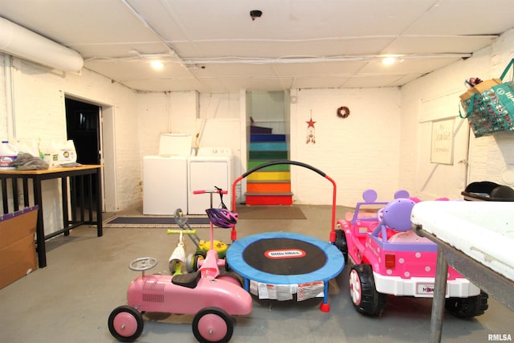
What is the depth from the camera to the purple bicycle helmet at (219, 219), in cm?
206.4
